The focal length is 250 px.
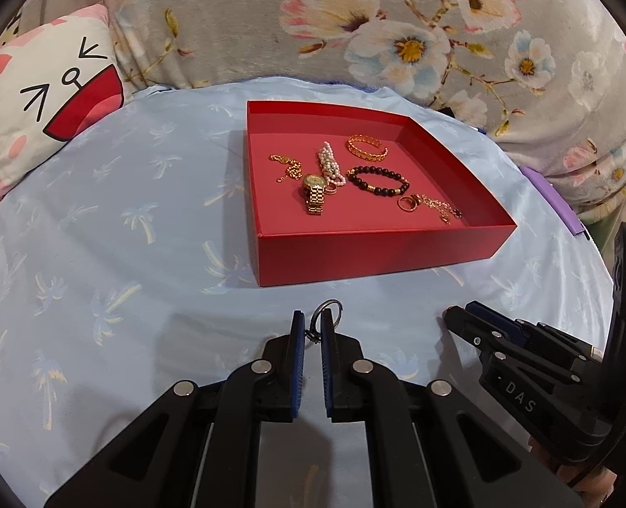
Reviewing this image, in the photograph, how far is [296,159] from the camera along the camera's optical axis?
0.27m

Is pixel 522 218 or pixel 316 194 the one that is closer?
pixel 316 194

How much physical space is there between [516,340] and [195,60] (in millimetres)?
633

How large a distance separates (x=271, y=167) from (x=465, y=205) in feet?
0.74

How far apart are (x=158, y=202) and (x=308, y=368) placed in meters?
0.19

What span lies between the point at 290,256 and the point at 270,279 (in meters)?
0.02

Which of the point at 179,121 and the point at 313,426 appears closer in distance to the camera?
the point at 313,426

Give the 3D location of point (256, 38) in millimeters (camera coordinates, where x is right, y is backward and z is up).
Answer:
(-107, -348, 411)

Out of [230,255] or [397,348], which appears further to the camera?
[230,255]

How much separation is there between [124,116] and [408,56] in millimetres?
542

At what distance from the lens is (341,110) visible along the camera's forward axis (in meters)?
0.30

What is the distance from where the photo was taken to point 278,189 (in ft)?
0.77

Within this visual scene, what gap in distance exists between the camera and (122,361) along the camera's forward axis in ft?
0.36

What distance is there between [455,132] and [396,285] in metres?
0.41

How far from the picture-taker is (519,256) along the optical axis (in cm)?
24.2

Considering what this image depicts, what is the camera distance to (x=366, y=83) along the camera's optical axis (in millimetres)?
446

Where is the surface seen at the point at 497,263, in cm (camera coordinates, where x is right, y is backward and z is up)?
(20.1, -22.4, -1.1)

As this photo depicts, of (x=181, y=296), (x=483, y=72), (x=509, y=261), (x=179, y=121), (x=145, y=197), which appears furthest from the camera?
(x=483, y=72)

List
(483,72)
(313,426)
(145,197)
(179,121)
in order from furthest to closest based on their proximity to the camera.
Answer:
(483,72) > (179,121) > (145,197) > (313,426)

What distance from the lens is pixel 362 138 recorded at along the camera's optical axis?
0.33 m

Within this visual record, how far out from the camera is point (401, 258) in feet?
0.57

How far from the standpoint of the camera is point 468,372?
0.14m

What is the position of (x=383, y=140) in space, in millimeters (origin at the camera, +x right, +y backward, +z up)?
(108, -352, 174)
